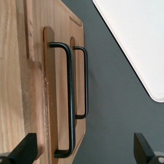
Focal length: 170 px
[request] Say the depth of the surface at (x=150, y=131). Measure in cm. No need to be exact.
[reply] 49 cm
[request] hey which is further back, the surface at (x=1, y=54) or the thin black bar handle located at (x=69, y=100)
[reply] the thin black bar handle located at (x=69, y=100)
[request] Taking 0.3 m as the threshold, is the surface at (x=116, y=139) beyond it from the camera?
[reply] yes
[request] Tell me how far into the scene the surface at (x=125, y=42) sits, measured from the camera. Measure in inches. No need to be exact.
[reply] 18 in
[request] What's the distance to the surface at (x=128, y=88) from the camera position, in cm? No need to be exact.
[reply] 48 cm
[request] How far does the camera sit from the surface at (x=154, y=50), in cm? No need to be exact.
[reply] 45 cm
